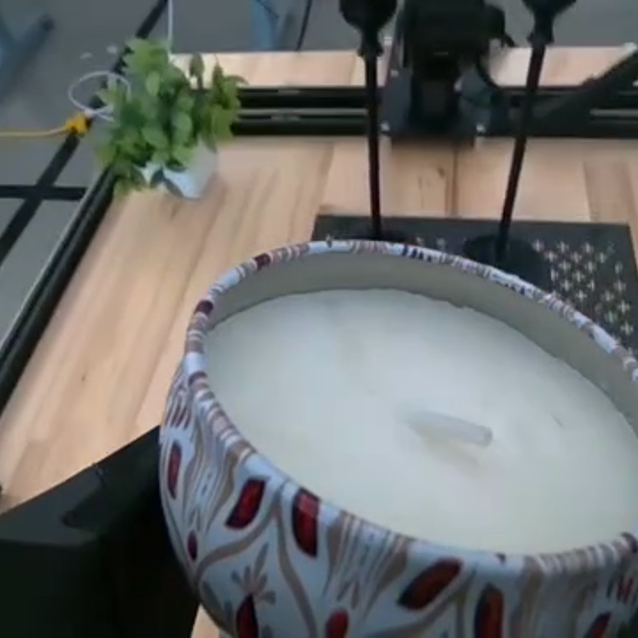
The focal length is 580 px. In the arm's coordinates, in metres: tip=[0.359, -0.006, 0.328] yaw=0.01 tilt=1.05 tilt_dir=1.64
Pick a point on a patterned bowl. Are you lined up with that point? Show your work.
Patterned bowl: at (424, 445)
Where the gripper would land if lowered straight down: (392, 424)
Gap right in the picture ≈ 0.004 m
Gap up in the picture ≈ -0.016 m
Picture right, in the arm's axes = (cos(yaw), sin(yaw)) = (cos(0.01), sin(0.01)) = (1.000, 0.010)
Picture up, in the arm's axes = (-sin(yaw), cos(yaw)) = (-0.010, 1.000)
Move = gap right · picture right + gap up · picture up = 0.004 · (1.000, 0.010) + (-0.016) · (-0.010, 1.000) = (0.004, -0.016) m
Target = tip + move = (0.359, -0.006) + (0.004, -0.016) = (0.363, -0.022) m
Distance to move = √(0.004² + (-0.016)²) = 0.016 m
Lined up (within 0.02 m)? 0.016 < 0.02, so yes
